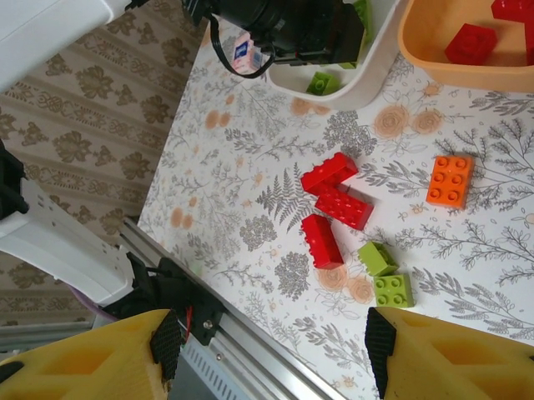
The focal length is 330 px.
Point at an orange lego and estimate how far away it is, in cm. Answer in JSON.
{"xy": [453, 171], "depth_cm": 30.9}
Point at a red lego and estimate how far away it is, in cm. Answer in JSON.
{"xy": [473, 43], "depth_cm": 31.7}
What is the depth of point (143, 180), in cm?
79.2
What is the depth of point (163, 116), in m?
0.78
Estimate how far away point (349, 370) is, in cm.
35.4
